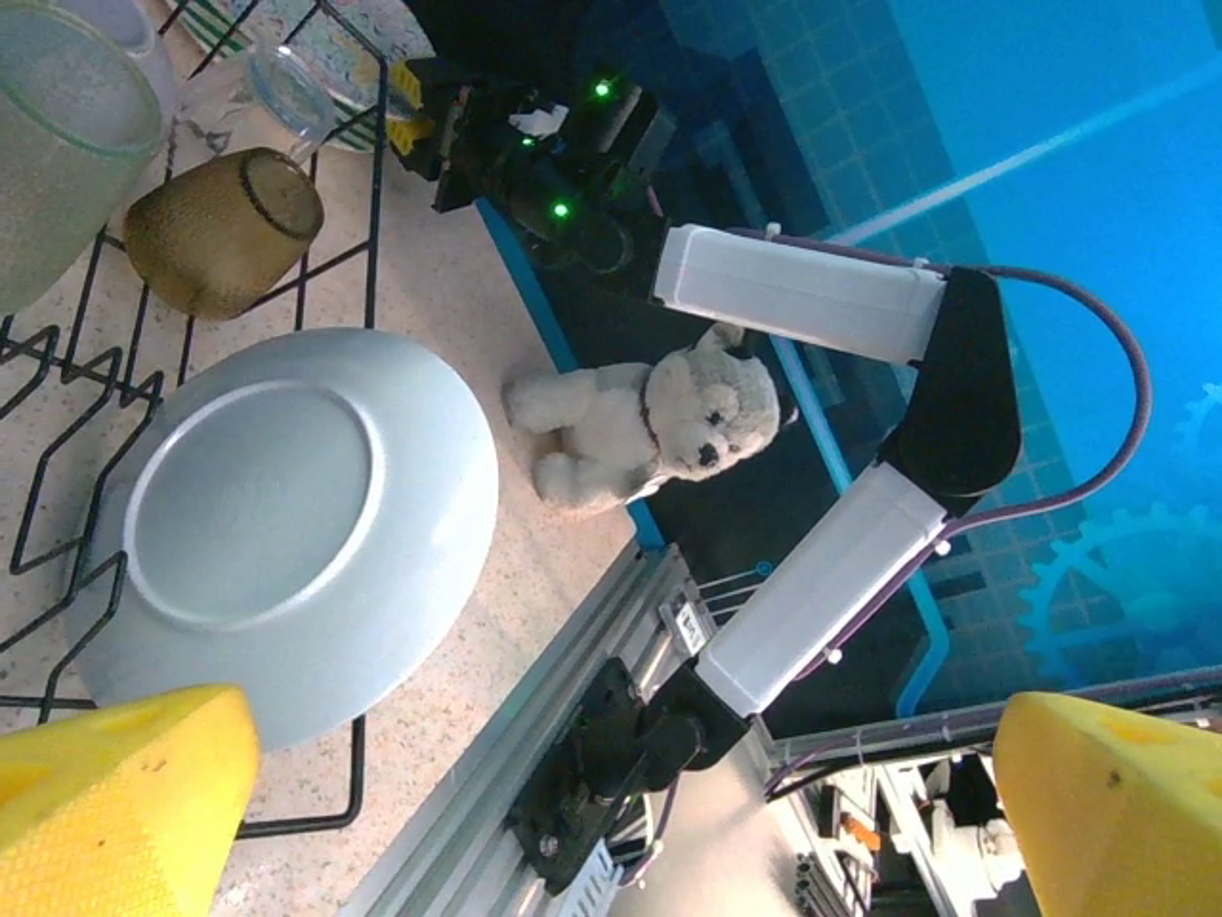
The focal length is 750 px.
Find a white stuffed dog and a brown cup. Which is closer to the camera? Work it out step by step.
White stuffed dog: at (638, 425), depth ≈ 62.8 cm
Brown cup: at (222, 230), depth ≈ 36.1 cm
Compare the depths: 36.1 < 62.8
Answer: brown cup
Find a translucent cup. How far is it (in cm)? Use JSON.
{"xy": [79, 106], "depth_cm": 25.6}
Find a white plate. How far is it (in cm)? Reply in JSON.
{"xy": [298, 511], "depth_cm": 29.6}
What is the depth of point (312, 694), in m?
0.273
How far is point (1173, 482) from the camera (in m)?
0.663
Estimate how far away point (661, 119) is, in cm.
51.1
